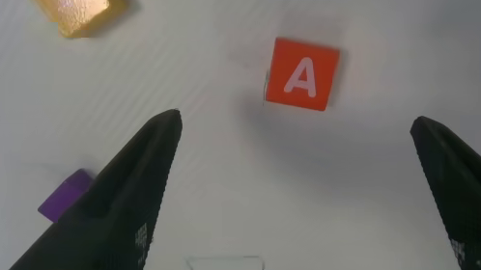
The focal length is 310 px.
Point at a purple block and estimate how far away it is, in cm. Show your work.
Pixel: (73, 187)
Opposite edges: (45, 216), (87, 172)
Size in the image = √((87 − 45)² + (216 − 172)²) = 61 px
Actual size ≈ 3.3 cm
Distance = focal length × actual size ÷ size in the image = 310 × 3.3 ÷ 61 = 16.8 cm
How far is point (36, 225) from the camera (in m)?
0.199
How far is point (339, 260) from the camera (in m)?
0.205
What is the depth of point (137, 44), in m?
0.157
